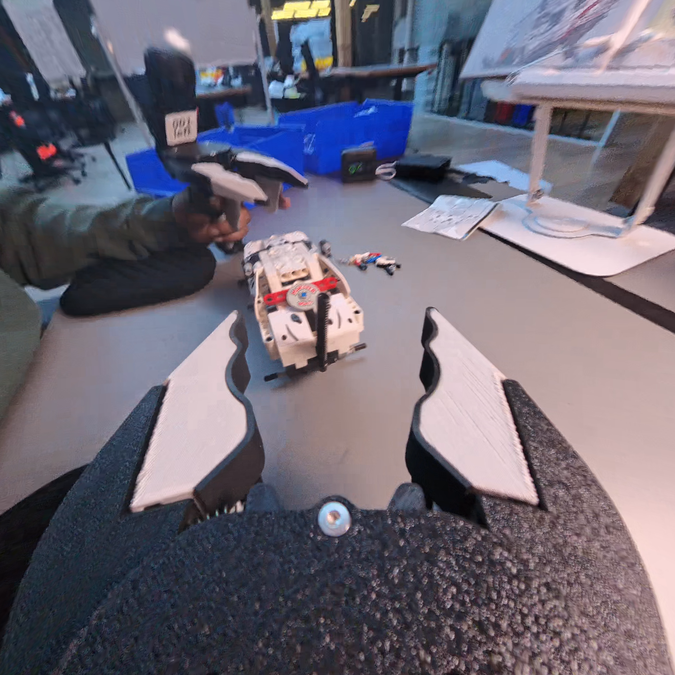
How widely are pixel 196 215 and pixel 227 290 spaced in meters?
0.10

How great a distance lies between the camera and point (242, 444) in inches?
2.73

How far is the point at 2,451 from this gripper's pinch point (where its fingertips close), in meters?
0.29

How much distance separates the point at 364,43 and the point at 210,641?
712.5 cm

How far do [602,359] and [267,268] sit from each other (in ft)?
0.95

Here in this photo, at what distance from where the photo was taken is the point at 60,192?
3280mm

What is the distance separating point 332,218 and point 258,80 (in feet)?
8.91

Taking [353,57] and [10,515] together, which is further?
[353,57]

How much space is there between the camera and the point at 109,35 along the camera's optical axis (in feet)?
5.52

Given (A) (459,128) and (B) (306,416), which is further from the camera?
(A) (459,128)

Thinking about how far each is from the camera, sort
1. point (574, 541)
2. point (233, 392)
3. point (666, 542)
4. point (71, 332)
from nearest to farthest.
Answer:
1. point (574, 541)
2. point (233, 392)
3. point (666, 542)
4. point (71, 332)

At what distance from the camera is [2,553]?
0.16m

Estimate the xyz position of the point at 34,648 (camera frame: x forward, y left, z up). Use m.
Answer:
(0.041, 0.044, -0.045)

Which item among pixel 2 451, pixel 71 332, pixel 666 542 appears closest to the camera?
pixel 666 542

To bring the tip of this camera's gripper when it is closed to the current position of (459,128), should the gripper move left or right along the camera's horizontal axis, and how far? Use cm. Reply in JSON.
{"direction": "right", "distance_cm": 177.4}

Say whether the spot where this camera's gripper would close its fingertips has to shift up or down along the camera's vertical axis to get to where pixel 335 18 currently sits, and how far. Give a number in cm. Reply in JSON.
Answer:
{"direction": "up", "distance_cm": 486.2}

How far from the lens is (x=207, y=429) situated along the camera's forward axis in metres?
0.07

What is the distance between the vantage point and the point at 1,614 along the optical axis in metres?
0.14

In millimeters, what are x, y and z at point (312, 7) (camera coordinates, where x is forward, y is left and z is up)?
(4364, 382, 5079)

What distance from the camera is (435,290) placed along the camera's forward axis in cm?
32.7

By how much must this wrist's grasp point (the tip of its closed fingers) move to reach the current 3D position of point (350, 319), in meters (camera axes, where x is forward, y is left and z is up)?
(0.047, -0.009, -0.001)

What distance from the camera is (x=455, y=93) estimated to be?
4581 millimetres

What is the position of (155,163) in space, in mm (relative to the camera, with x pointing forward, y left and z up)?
(554, 357, 340)

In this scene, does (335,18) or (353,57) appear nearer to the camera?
(335,18)

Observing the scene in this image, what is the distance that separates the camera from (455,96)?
4.62m

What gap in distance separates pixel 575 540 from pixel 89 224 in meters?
0.49

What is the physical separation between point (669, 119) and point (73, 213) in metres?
2.77
